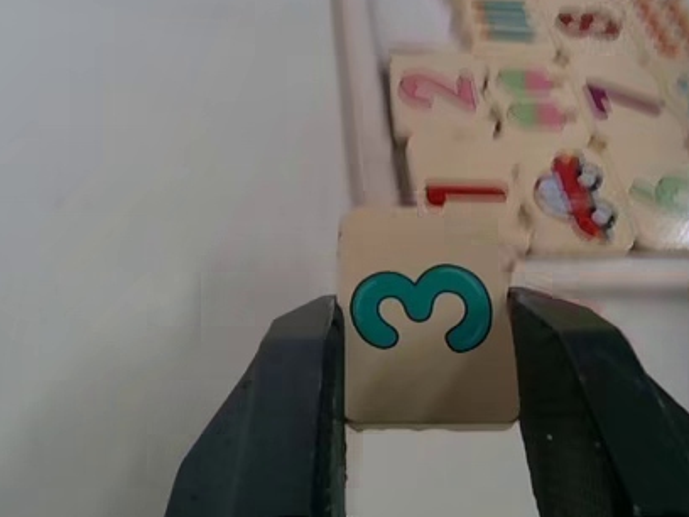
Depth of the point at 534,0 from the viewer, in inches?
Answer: About 8.5 in from the camera.
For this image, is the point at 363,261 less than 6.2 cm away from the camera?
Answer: no
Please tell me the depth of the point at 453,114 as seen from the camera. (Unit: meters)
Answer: About 0.177 m.
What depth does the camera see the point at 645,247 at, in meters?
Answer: Maybe 0.158 m.
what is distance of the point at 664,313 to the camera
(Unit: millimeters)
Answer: About 152 mm.
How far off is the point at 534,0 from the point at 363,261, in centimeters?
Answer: 15.4 cm
